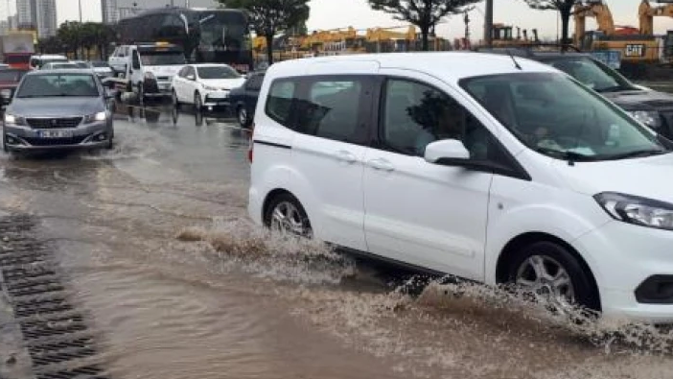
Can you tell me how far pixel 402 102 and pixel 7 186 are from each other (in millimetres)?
7441

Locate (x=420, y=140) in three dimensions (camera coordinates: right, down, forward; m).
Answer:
(0.58, -0.34, 5.94)

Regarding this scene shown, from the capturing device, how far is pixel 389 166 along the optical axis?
19.8 ft

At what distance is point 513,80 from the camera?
19.9 feet

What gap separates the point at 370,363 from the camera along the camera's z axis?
4.93 m

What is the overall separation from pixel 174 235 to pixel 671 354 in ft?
16.1

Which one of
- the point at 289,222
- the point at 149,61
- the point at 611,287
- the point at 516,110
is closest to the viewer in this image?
the point at 611,287

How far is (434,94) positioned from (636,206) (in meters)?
1.67

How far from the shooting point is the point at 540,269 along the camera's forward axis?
5.15 m

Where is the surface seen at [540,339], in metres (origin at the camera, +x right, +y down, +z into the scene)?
(1.21, 0.89, 5.18)

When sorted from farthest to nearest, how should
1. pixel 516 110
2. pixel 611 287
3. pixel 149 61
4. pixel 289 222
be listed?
pixel 149 61 → pixel 289 222 → pixel 516 110 → pixel 611 287

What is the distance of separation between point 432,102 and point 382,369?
2.00 meters

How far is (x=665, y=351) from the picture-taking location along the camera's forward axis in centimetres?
493

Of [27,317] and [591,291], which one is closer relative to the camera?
[591,291]

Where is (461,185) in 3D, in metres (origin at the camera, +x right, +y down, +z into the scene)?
(0.80, -0.02, 5.53)

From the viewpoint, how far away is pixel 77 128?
47.3 feet

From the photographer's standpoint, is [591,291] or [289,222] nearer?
[591,291]

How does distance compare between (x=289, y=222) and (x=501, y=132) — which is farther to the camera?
(x=289, y=222)

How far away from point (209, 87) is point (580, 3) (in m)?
13.0

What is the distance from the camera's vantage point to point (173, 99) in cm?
2666

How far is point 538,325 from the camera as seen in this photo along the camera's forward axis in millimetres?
5234

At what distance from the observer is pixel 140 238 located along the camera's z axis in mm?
8277

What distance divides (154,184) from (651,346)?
791 centimetres
